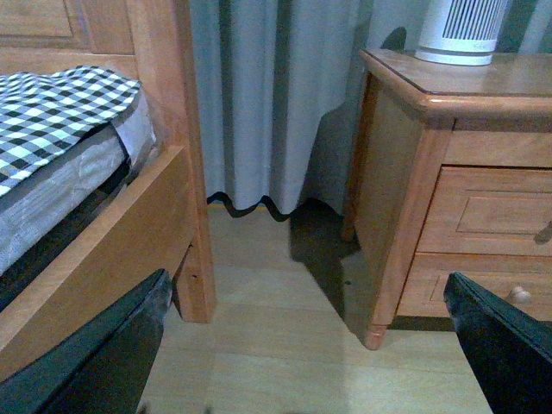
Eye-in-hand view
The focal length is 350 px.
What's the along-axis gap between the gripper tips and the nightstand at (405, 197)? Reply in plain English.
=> The approach-axis offset between the TCP and the nightstand at (405, 197) is 329 millimetres.
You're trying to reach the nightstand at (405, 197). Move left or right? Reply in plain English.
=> Compared with the jaws, the nightstand at (405, 197) is off to the right.
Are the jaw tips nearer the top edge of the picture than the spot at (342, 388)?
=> Yes.
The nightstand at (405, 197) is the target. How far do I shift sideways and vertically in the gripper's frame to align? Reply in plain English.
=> Aligning the claw with the nightstand at (405, 197) in the gripper's frame takes 166 millimetres right and 144 millimetres down.
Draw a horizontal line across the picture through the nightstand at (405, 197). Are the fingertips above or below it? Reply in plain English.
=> The fingertips appear below the nightstand at (405, 197) in the picture.
